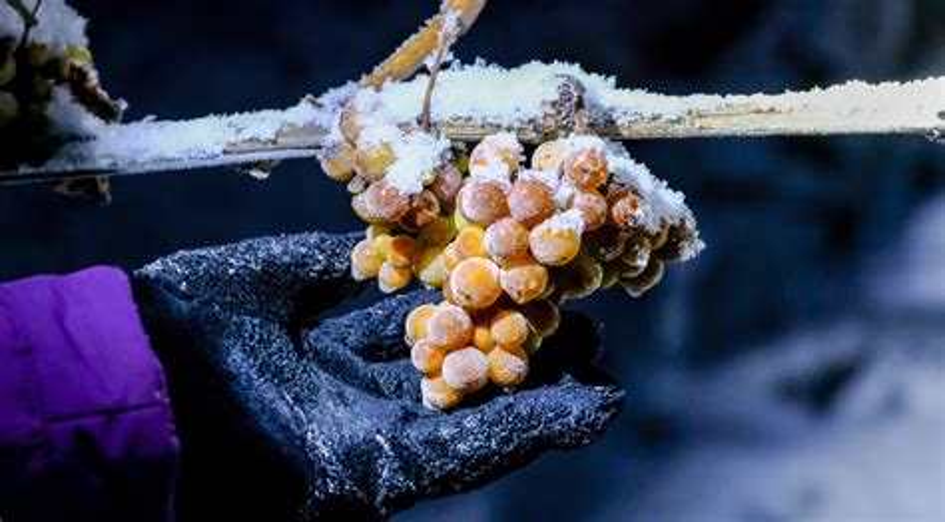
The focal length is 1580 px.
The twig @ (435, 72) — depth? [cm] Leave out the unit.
46.6
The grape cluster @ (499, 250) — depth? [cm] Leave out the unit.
46.9
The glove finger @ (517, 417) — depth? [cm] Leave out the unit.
52.4
